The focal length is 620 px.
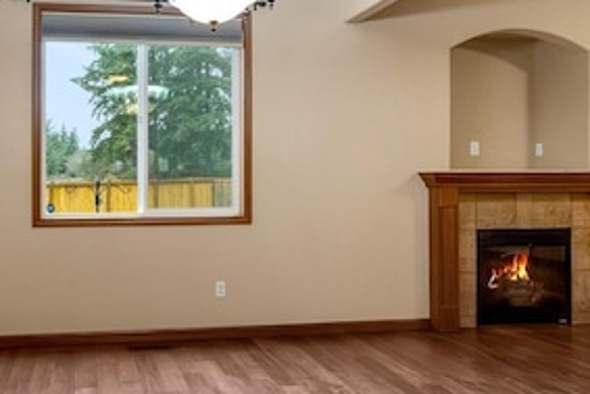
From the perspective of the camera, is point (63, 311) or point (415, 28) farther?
point (415, 28)

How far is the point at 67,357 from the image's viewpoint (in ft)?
12.9

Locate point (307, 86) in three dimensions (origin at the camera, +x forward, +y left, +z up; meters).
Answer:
(4.77, -0.07, 0.84)

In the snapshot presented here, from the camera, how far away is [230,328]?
459 cm

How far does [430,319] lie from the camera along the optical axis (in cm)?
510

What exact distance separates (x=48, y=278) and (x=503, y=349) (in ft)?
10.4

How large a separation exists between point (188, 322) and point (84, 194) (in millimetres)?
1206

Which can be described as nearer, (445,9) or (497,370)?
(497,370)

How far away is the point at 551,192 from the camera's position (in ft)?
17.9

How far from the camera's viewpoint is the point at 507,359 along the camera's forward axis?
4384 millimetres

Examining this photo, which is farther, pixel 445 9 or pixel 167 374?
pixel 445 9

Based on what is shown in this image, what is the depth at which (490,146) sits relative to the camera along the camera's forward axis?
6136 mm

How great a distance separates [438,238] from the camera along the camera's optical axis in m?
5.04

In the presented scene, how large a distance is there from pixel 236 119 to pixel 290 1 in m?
0.99

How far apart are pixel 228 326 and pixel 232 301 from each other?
18cm

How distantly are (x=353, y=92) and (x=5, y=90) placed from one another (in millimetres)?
2592

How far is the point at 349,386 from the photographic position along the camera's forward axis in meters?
3.65

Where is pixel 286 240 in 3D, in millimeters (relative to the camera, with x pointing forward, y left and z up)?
(4729, 92, -323)

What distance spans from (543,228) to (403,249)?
122cm

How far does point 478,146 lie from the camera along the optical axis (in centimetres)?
606

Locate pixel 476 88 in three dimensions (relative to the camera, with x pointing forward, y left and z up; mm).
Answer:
(6126, -1618, 1018)
